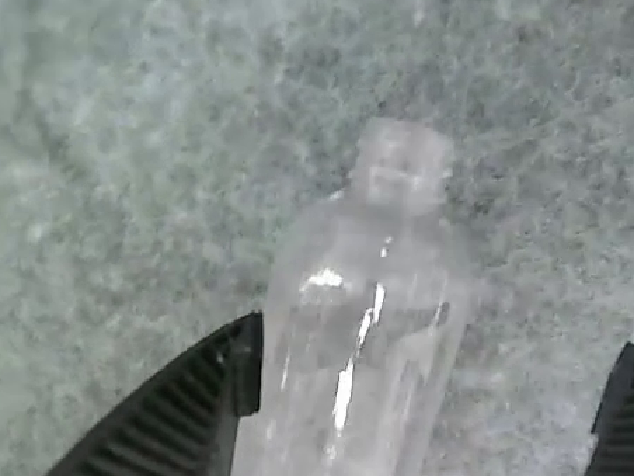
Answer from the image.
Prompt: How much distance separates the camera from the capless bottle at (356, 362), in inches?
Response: approx. 5.9 in

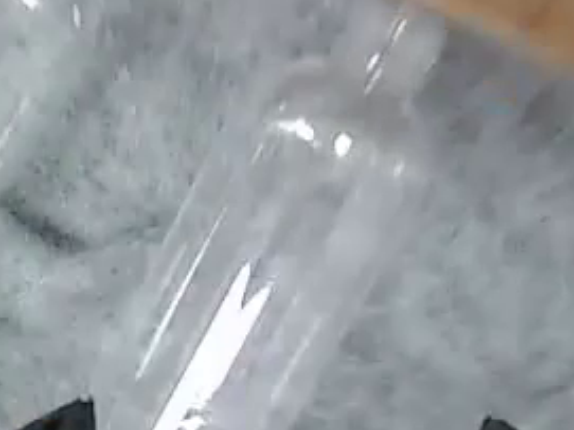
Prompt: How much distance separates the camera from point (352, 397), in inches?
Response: approx. 9.1 in

